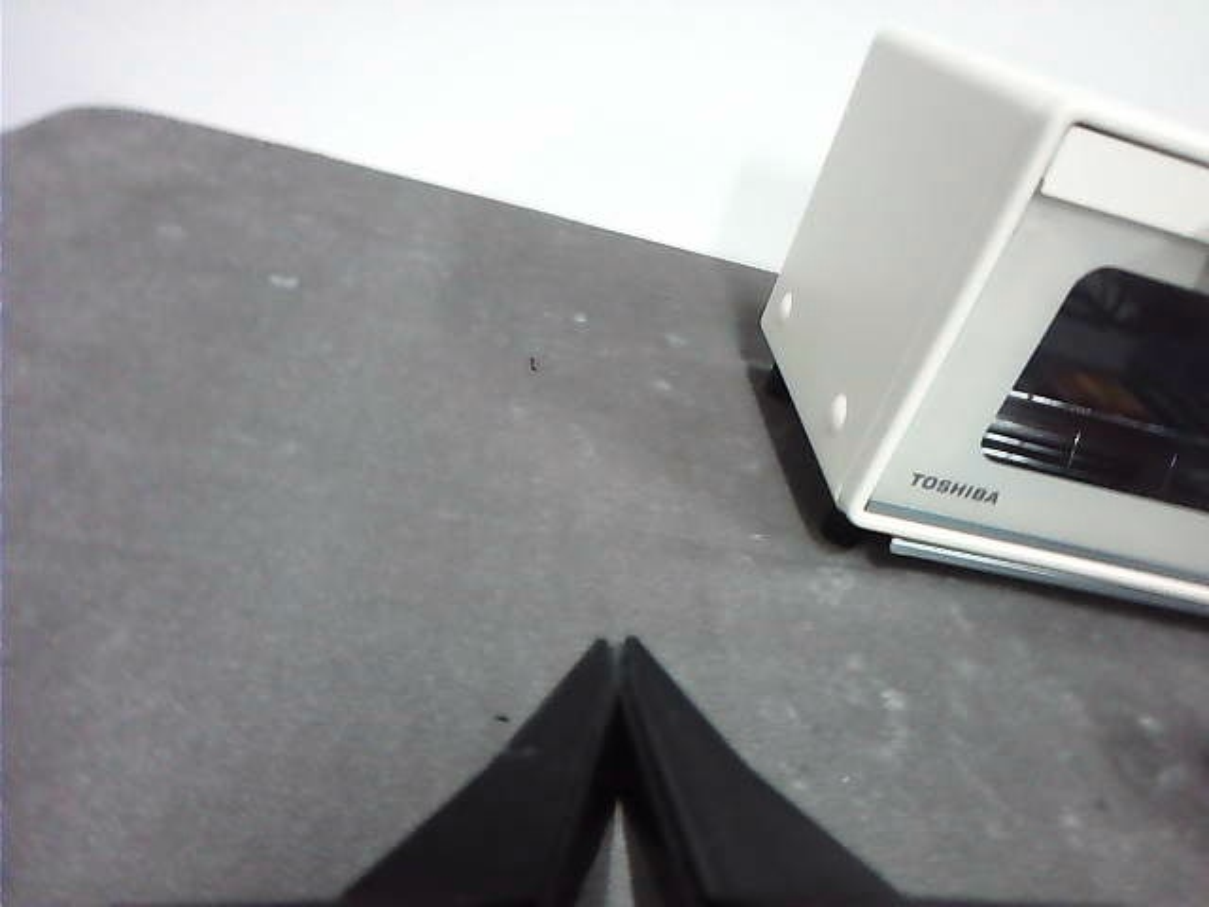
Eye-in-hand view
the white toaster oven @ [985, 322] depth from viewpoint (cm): 32.9
